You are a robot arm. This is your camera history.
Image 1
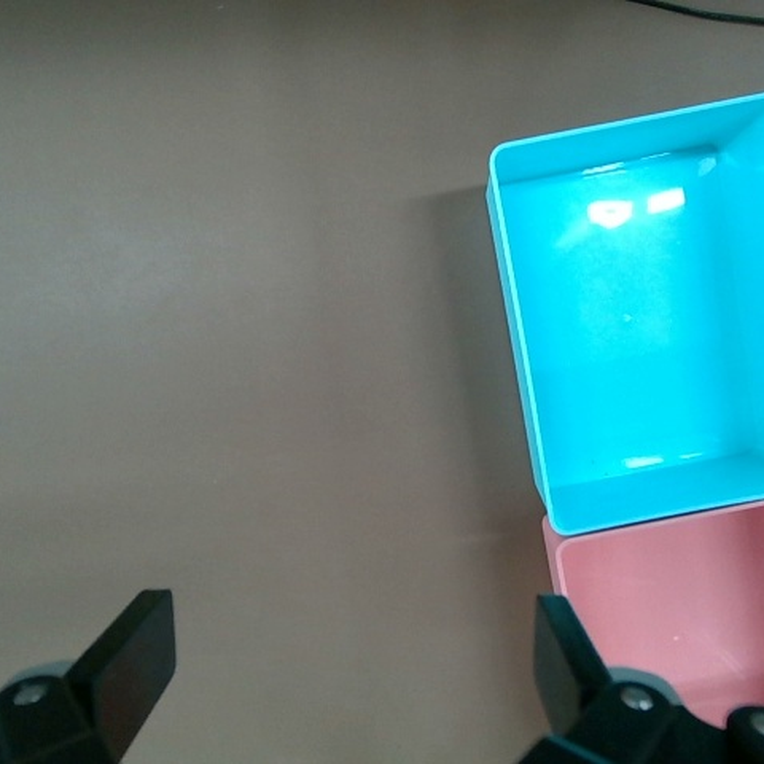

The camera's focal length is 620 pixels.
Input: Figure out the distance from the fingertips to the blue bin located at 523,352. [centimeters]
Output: 36.3
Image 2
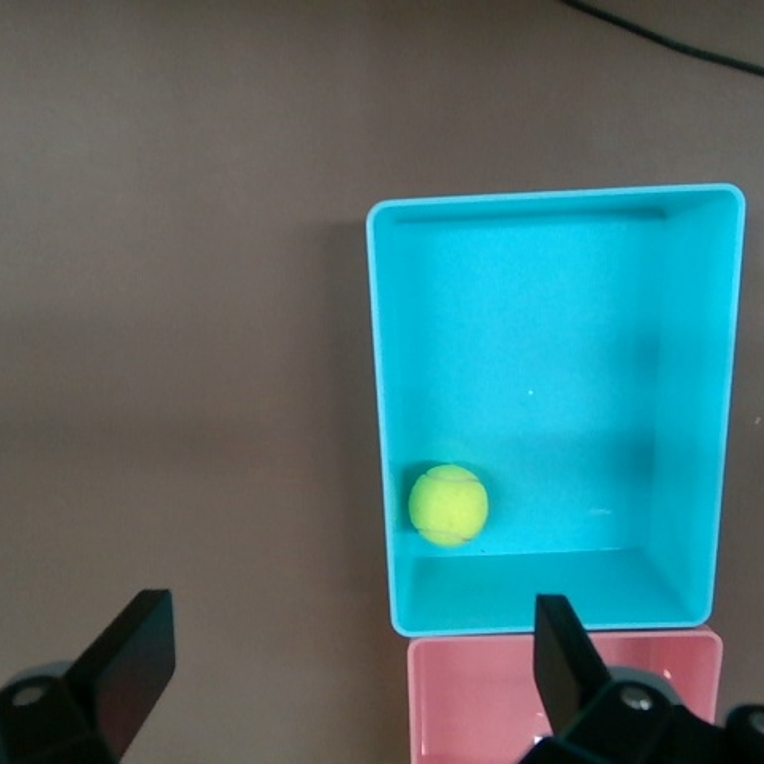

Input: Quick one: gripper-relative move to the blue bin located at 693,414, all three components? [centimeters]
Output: 23.2 right, then 0.3 up, then 29.3 forward
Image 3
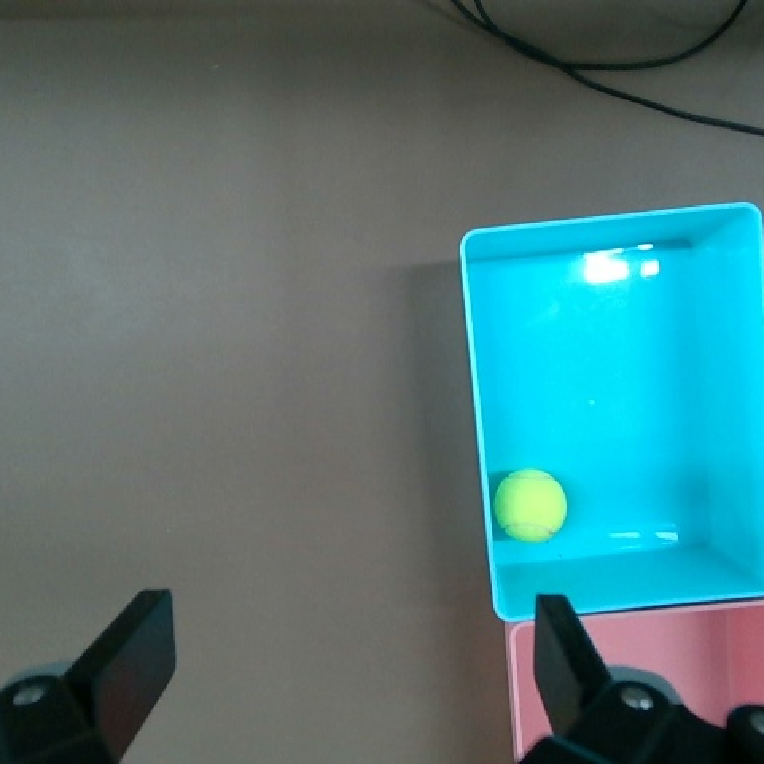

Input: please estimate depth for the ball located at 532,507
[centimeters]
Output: 53.9
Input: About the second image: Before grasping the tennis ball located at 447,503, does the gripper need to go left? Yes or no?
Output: No
